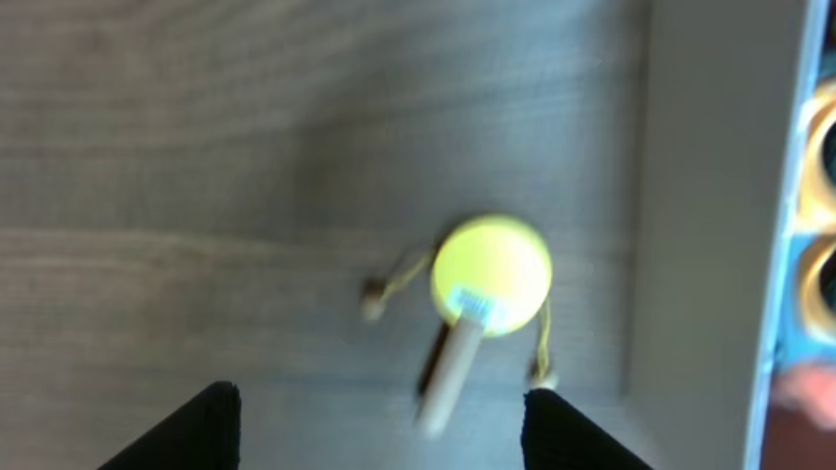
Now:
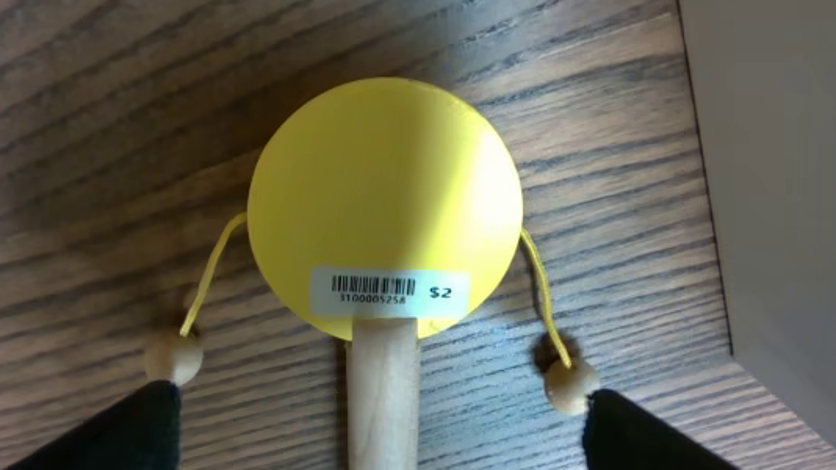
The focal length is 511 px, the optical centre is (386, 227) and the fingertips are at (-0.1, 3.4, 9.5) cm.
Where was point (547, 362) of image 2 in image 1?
[532, 372]
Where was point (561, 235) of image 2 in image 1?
[557, 317]
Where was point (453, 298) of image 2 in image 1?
[503, 323]
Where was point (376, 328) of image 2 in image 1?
[469, 321]
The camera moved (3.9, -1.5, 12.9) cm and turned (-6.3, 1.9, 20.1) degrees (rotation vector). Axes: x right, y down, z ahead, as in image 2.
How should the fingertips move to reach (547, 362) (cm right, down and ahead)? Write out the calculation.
In image 1: (532, 372)
Lens distortion: small
Without the rotation = (532, 372) rotated by (6.3, -1.9, -20.1) degrees = (542, 259)
Shift in y = 259 − 362 = -103 px
Pixels from centre = 259 − 227 = 32 px
Depth = (focal length × move down − pixels from centre × move ahead) / shift = (511 × (-1.5) − 32 × 12.9) / (-103) = (-766.5 − 412.8) / (-103) = -1179.3 / (-103) = 11.4 cm
Right of the camera = (x − centre x) × depth / focal length = (547 − 386) × 11.4 / 511 = 3.6 cm
Down from the camera = (y − centre y) × depth / focal length = (362 − 227) × 11.4 / 511 = 3.0 cm
From the fingertips = (right, down, depth) − fingertips = (3.6, 3.0, 11.4) − (-0.1, 3.4, 9.5) = (3.7, -0.4, 1.9) cm
Would the fingertips close on that exact spot? no
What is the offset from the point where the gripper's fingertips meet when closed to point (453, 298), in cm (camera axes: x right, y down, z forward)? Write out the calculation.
In image 1: (503, 323)
Lens distortion: small
Without the rotation = (503, 323) rotated by (6.3, -1.9, -20.1) degrees = (500, 224)
Shift in y = 224 − 298 = -74 px
Pixels from centre = 224 − 227 = -3 px
Depth = (focal length × move down − pixels from centre × move ahead) / shift = (511 × (-1.5) − (-3) × 12.9) / (-74) = (-766.5 − (-38.7)) / (-74) = -727.8 / (-74) = 9.8 cm
Right of the camera = (x − centre x) × depth / focal length = (453 − 386) × 9.8 / 511 = 1.3 cm
Down from the camera = (y − centre y) × depth / focal length = (298 − 227) × 9.8 / 511 = 1.4 cm
From the fingertips = (right, down, depth) − fingertips = (1.3, 1.4, 9.8) − (-0.1, 3.4, 9.5) = (1.4, -2.0, 0.3) cm
Would the fingertips close on that exact spot? maybe
